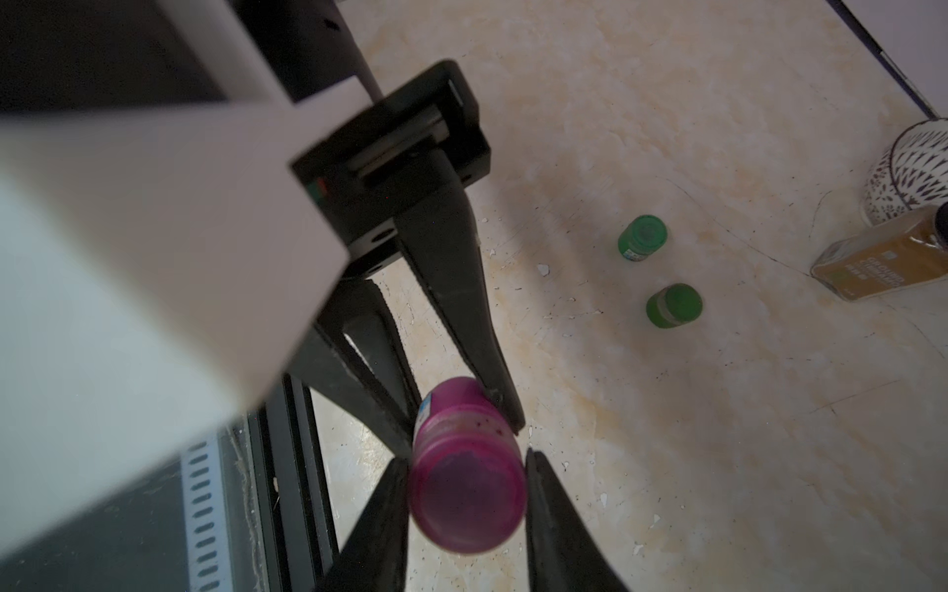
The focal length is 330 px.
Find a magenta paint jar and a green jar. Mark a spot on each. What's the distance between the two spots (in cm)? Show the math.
Magenta paint jar: at (469, 477), depth ≈ 8.6 cm
Green jar: at (676, 305), depth ≈ 28.8 cm
Difference across the image ≈ 18.7 cm
Depth difference = 28.8 - 8.6 = 20.2 cm
Total distance = √(difference across the image² + depth difference²) = √(18.7² + 20.2²) = 27.5 cm
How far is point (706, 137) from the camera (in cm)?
37.1
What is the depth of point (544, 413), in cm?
30.8
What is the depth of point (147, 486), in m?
0.317
